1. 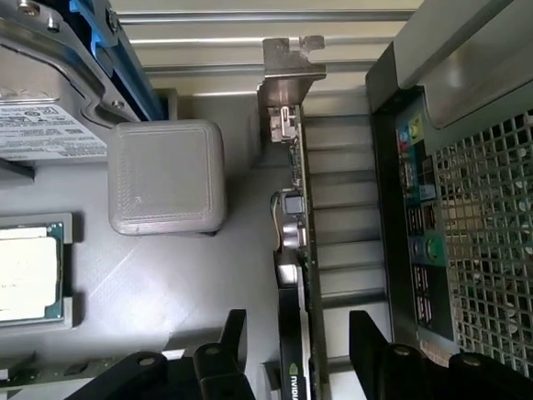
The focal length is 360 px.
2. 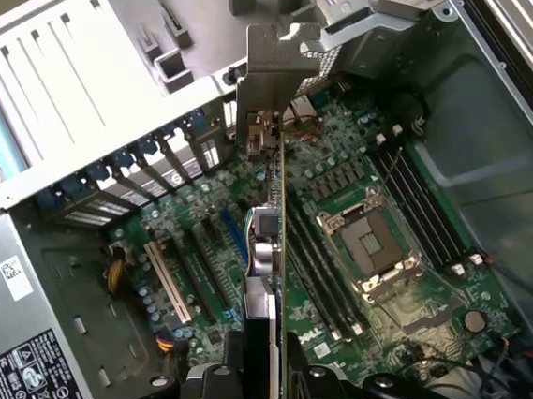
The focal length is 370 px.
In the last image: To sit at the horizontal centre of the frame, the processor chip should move left.
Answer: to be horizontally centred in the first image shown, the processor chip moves right.
